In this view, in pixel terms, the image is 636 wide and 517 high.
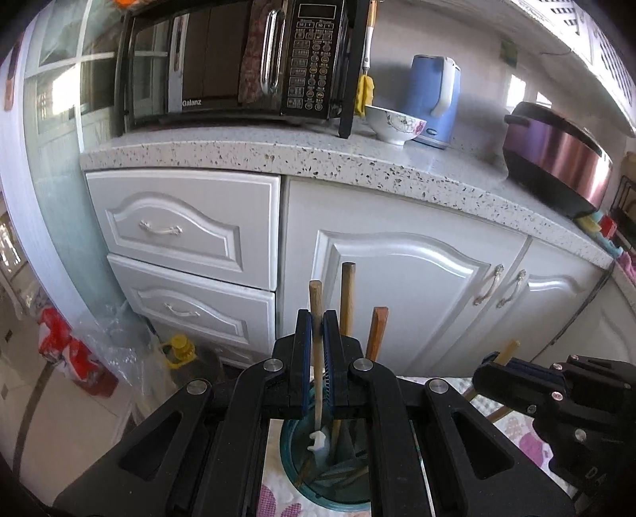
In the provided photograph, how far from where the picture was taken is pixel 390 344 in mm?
541

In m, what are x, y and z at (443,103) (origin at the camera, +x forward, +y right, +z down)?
(0.404, 0.283, -0.344)

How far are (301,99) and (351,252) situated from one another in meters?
0.27

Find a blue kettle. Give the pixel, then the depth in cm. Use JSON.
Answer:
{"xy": [433, 99], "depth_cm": 43.0}

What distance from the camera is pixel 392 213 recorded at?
34.0 centimetres

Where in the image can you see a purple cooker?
(557,158)

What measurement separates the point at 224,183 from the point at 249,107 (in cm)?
15.4

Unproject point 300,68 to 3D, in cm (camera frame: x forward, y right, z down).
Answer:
(29.8, -2.2, -29.9)

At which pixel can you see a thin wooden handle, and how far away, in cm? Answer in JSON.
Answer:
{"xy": [315, 292], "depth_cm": 14.7}

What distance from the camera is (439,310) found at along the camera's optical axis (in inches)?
17.81

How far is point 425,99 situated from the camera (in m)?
0.45

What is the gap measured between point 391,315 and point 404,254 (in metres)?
0.15

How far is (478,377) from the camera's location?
9.4 centimetres

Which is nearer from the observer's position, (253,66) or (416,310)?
(253,66)

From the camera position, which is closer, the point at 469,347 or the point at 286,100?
the point at 286,100

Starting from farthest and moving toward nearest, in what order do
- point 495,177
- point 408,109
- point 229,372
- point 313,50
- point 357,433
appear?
point 229,372 > point 408,109 > point 495,177 > point 313,50 > point 357,433

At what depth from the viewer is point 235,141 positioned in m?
0.29

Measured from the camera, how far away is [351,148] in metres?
0.31

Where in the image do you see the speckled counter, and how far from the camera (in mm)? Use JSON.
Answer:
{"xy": [318, 155], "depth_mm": 288}

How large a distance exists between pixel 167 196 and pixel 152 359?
0.36 meters

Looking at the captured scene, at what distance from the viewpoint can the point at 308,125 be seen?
43.4 centimetres

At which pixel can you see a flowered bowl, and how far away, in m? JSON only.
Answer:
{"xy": [393, 123], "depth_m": 0.363}

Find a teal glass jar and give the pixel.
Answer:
[286,457]
